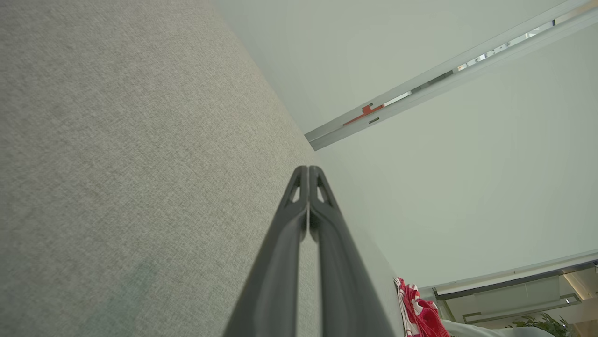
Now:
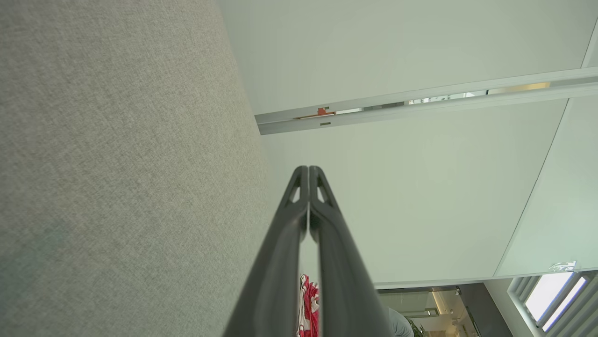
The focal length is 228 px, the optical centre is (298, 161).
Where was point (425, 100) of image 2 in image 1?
[480, 57]
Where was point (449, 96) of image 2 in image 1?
[508, 43]
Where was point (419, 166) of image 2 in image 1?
[497, 132]
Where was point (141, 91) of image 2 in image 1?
[207, 140]
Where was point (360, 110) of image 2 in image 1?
[409, 94]
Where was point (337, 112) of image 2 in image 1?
[385, 104]
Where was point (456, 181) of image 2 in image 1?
[550, 136]
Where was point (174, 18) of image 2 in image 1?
[216, 75]
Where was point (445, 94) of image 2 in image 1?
[503, 42]
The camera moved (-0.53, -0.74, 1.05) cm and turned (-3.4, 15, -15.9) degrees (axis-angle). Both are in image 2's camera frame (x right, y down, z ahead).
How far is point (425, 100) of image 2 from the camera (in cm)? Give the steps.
In image 1: (480, 57)
Lens distortion: small
With the camera's turn undone = (480, 57) rotated by (3.4, -15, 15.9) degrees = (419, 98)
Disparity in x = 419 - 425 = -6 px, too small to triangulate
Estimated depth ≈ 67.8 cm
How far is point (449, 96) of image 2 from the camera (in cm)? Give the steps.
In image 1: (508, 43)
Lens distortion: too large to triangulate
Estimated depth ≈ 66.5 cm
